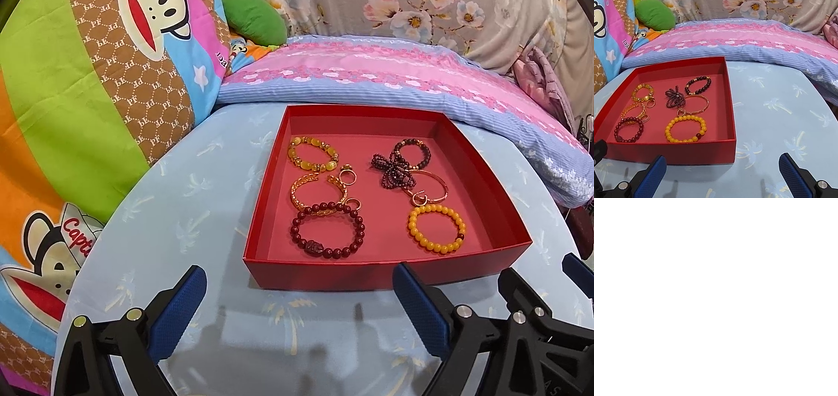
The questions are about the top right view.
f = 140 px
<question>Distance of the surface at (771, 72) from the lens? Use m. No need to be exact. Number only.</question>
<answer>0.35</answer>
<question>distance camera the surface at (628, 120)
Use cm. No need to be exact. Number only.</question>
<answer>22</answer>
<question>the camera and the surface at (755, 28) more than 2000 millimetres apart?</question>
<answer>no</answer>
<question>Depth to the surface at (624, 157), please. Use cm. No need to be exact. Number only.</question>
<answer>16</answer>
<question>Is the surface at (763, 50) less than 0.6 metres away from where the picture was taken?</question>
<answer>yes</answer>
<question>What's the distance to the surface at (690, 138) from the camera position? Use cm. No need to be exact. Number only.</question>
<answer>19</answer>
